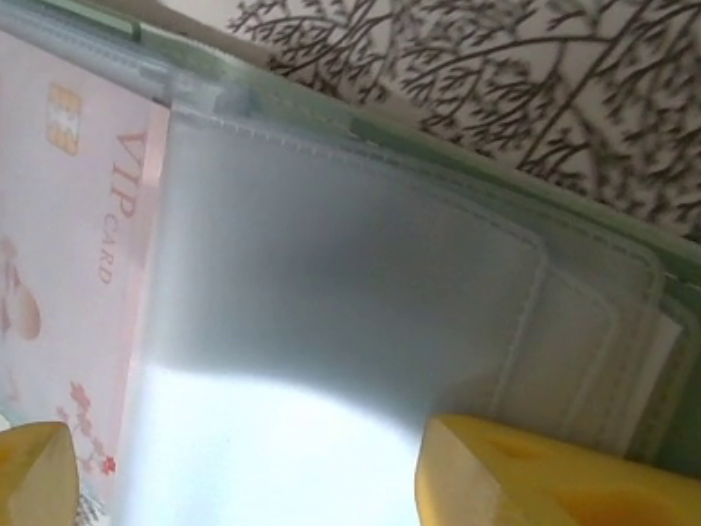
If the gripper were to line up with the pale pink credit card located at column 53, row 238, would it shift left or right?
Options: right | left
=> left
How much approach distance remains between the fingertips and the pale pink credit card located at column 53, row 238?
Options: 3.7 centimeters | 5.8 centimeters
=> 5.8 centimeters
